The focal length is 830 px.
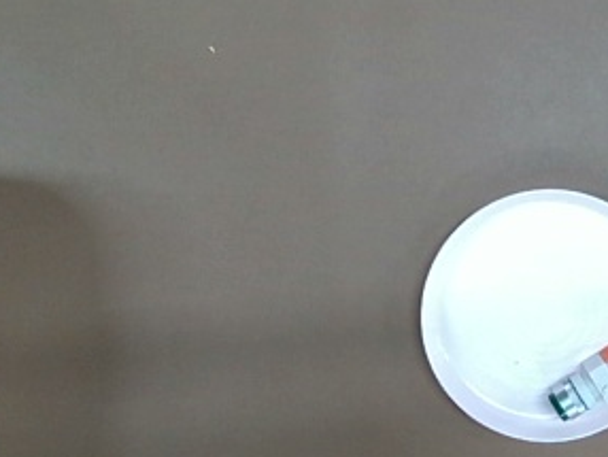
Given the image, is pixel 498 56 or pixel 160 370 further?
pixel 160 370

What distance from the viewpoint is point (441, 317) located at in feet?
1.950

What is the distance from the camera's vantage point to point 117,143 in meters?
0.651

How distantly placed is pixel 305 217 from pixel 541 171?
6.97 inches

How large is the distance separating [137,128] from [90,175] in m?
0.050

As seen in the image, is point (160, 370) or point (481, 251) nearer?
point (481, 251)

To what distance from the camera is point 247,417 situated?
2.094 feet

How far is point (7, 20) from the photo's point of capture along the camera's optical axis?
664 millimetres

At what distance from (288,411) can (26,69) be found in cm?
31.8

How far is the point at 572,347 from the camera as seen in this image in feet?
1.903

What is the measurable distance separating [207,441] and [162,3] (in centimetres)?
32.7

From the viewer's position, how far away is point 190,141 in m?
0.639

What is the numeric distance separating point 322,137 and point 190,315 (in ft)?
0.551

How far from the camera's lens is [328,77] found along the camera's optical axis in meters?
0.616

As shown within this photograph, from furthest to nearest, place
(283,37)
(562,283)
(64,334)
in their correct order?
(64,334) → (283,37) → (562,283)

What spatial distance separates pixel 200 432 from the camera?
646mm

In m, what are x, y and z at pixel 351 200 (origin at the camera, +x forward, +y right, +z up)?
(0.616, 0.037, 0.020)

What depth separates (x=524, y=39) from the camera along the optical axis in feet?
1.921

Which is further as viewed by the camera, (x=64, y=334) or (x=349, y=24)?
(x=64, y=334)

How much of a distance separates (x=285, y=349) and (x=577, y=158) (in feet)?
0.851

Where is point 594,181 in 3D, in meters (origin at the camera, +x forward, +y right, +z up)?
(0.578, 0.210, 0.035)

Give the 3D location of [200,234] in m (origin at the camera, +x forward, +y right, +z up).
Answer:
(0.640, -0.074, -0.006)

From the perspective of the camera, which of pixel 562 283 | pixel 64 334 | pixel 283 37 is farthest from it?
pixel 64 334
